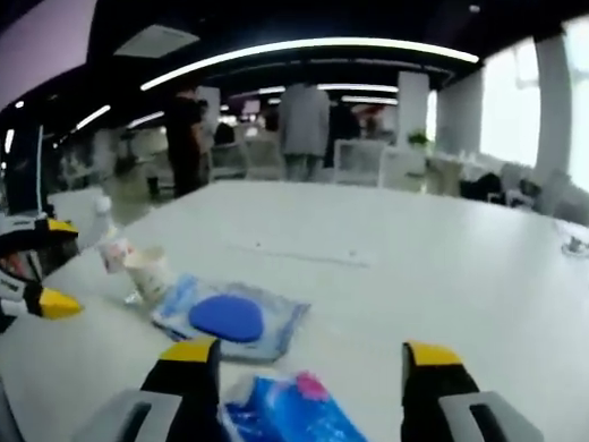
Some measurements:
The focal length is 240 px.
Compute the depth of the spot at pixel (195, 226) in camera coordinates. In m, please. 0.626 m
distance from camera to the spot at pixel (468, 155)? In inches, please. 103.7 in
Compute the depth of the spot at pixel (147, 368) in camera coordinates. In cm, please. 21.1 cm
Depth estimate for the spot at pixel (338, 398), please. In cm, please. 18.9 cm
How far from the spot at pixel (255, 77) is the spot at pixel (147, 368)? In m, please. 5.741 m
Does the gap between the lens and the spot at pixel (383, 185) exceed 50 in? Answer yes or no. yes
